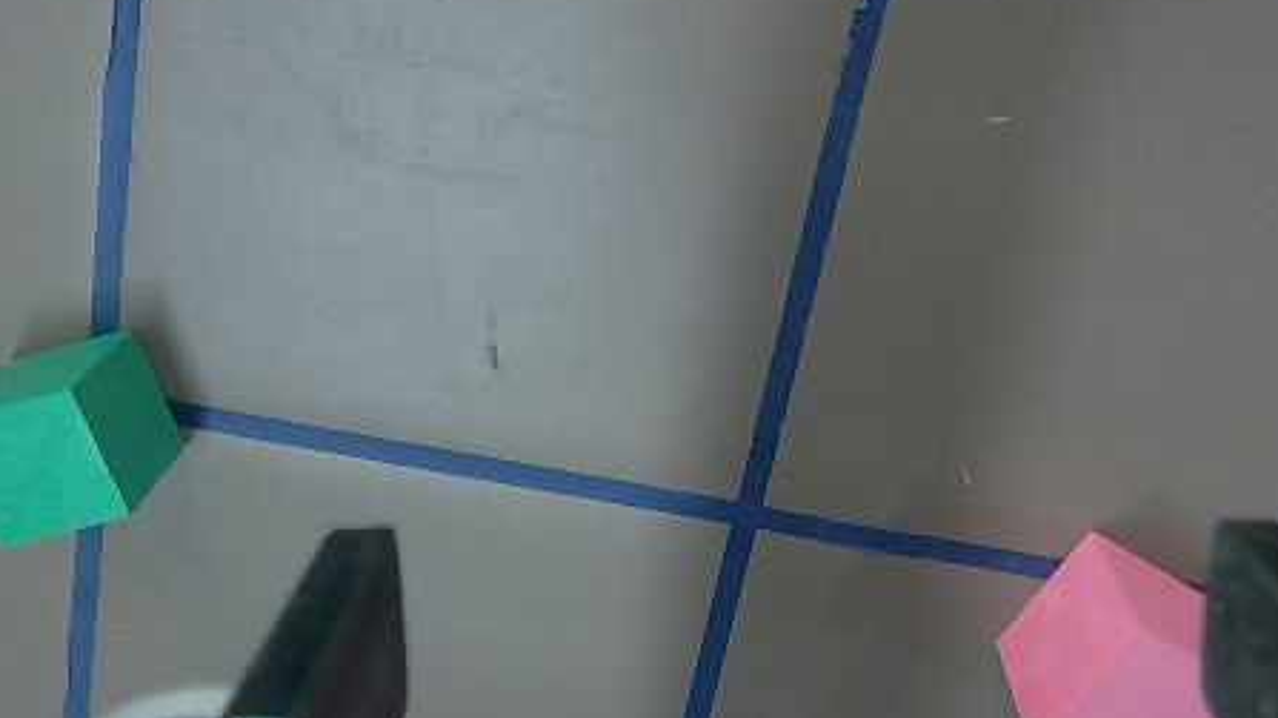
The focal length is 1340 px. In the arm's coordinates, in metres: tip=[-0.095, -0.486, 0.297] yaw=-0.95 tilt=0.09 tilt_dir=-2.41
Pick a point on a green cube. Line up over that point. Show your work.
Green cube: at (61, 444)
Where the gripper would land: (748, 85)
Offset right in the picture ≈ -0.226 m
Offset up in the picture ≈ -0.105 m
Picture right, in the arm's axes = (cos(yaw), sin(yaw)) = (cos(-0.95), sin(-0.95)) = (0.582, -0.813)
Picture up, in the arm's axes = (-sin(yaw), cos(yaw)) = (0.813, 0.582)
Move = offset right * picture right + offset up * picture up = -0.226 * (0.582, -0.813) + (-0.105) * (0.813, 0.582) = (-0.217, 0.123) m
Target = tip + move = (-0.095, -0.486) + (-0.217, 0.123) = (-0.312, -0.363) m
Distance to move = sqrt((-0.217)^2 + 0.123^2) = 0.249 m
Lined up already (within 0.02 m)? 0.249 >= 0.02, so no
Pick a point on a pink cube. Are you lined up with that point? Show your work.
Pink cube: at (1102, 653)
Where the gripper would land: (748, 85)
Offset right in the picture ≈ 0.116 m
Offset up in the picture ≈ -0.187 m
Picture right, in the arm's axes = (cos(yaw), sin(yaw)) = (cos(-0.95), sin(-0.95)) = (0.582, -0.813)
Picture up, in the arm's axes = (-sin(yaw), cos(yaw)) = (0.813, 0.582)
Move = offset right * picture right + offset up * picture up = 0.116 * (0.582, -0.813) + (-0.187) * (0.813, 0.582) = (-0.085, -0.203) m
Target = tip + move = (-0.095, -0.486) + (-0.085, -0.203) = (-0.180, -0.689) m
Distance to move = sqrt((-0.085)^2 + (-0.203)^2) = 0.220 m
Lined up (within 0.02 m)? 0.220 >= 0.02, so no
